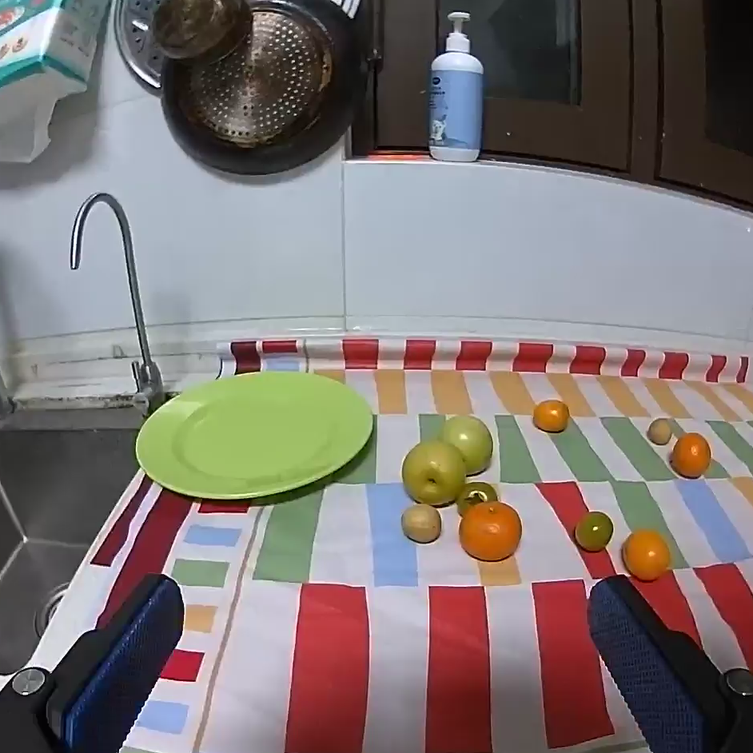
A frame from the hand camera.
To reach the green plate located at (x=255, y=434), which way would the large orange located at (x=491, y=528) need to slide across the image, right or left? Left
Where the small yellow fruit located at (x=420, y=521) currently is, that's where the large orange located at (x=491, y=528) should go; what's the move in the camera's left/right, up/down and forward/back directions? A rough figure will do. 2 inches left; 0 inches up; 1 inch forward
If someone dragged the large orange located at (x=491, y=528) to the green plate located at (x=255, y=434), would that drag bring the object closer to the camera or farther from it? Farther
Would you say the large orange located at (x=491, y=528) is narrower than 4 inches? Yes
